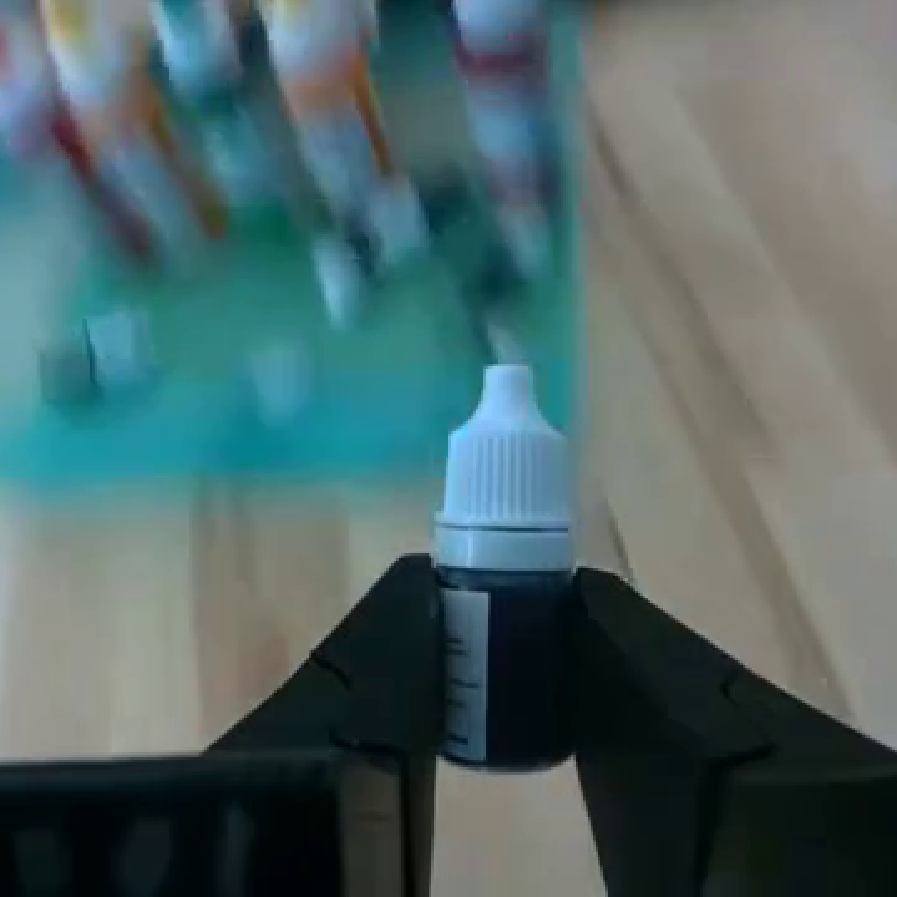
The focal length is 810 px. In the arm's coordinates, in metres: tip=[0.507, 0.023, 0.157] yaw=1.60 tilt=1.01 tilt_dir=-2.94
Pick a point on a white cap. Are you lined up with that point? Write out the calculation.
White cap: at (504, 524)
Spot straight below the gripper: (509, 598)
Gap right in the picture ≈ 0.003 m
Gap up in the picture ≈ 0.000 m
Picture right, in the arm's axes = (cos(yaw), sin(yaw)) = (cos(1.60), sin(1.60)) = (-0.029, 1.000)
Picture up, in the arm's axes = (-sin(yaw), cos(yaw)) = (-1.000, -0.029)
Move = gap right × picture right + gap up × picture up = 0.003 × (-0.029, 1.000) + 0.000 × (-1.000, -0.029) = (0.000, 0.003) m
Goal = tip + move = (0.507, 0.023) + (0.000, 0.003) = (0.507, 0.026) m
Length of the move = √(0.000² + 0.003²) = 0.003 m
Lined up (within 0.02 m)? 0.003 < 0.02, so yes
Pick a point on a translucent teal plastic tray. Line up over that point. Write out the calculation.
Translucent teal plastic tray: at (21, 272)
Spot straight below the gripper: (509, 598)
Gap right in the picture ≈ -0.254 m
Gap up in the picture ≈ 0.264 m
Picture right, in the arm's axes = (cos(yaw), sin(yaw)) = (cos(1.60), sin(1.60)) = (-0.029, 1.000)
Picture up, in the arm's axes = (-sin(yaw), cos(yaw)) = (-1.000, -0.029)
Move = gap right × picture right + gap up × picture up = -0.254 × (-0.029, 1.000) + 0.264 × (-1.000, -0.029) = (-0.257, -0.262) m
Goal = tip + move = (0.507, 0.023) + (-0.257, -0.262) = (0.250, -0.239) m
Length of the move = √((-0.257)² + (-0.262)²) = 0.367 m
Lined up to begin with (within 0.02 m)? 0.367 ≥ 0.02, so no
